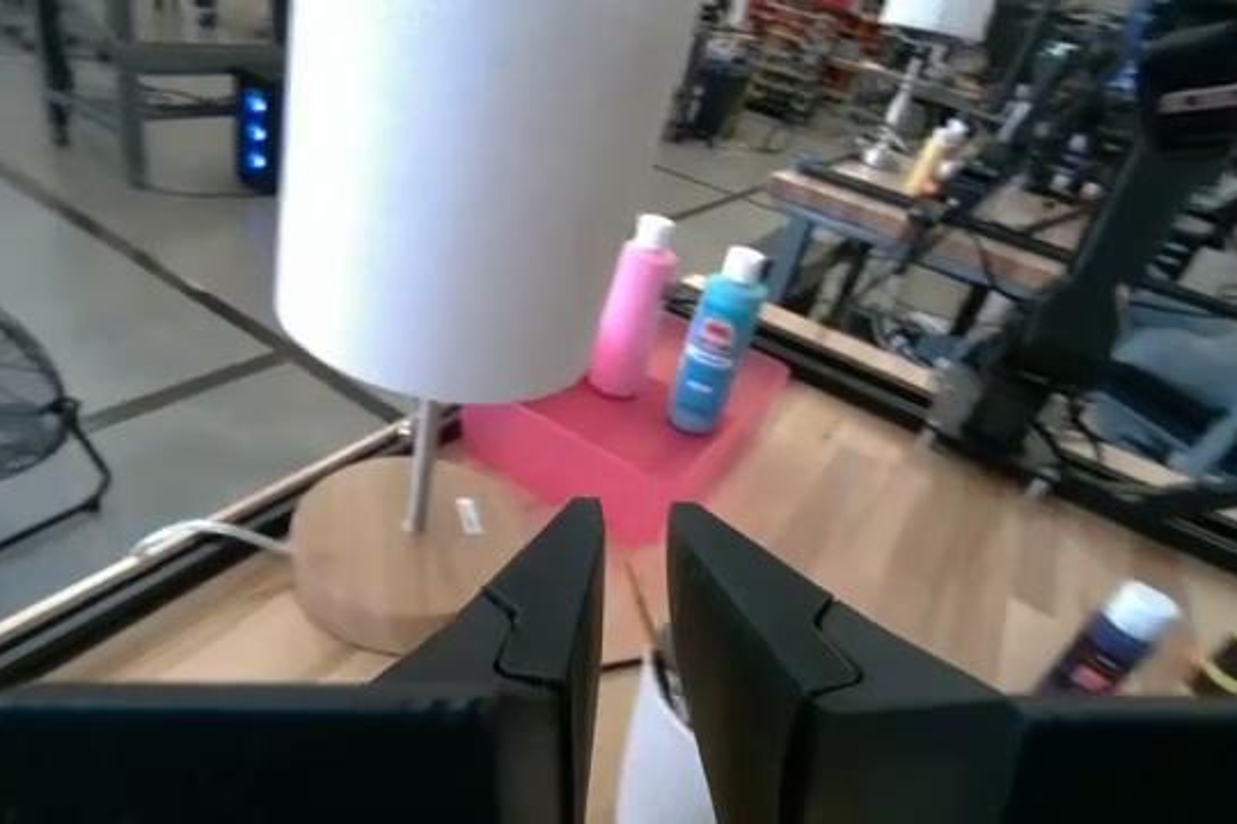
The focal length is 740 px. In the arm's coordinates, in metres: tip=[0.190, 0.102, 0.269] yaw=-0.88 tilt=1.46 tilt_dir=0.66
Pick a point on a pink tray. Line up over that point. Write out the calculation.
Pink tray: pixel (578, 442)
Spot straight below the gripper: below the image
Error right in the image ≈ 0.032 m
Error up in the image ≈ 0.356 m
Image right, in the arm's axes = (cos(yaw), sin(yaw)) = (cos(-0.88), sin(-0.88)) = (0.637, -0.771)
Image up, in the arm's axes = (-sin(yaw), cos(yaw)) = (0.771, 0.637)
Move = error right × image right + error up × image up = 0.032 × (0.637, -0.771) + 0.356 × (0.771, 0.637) = (0.295, 0.202) m
New position = tip + move = (0.190, 0.102) + (0.295, 0.202) = (0.485, 0.304) m
Distance to move = √(0.295² + 0.202²) = 0.358 m
Lined up before moving (within 0.02 m)? 0.358 ≥ 0.02, so no
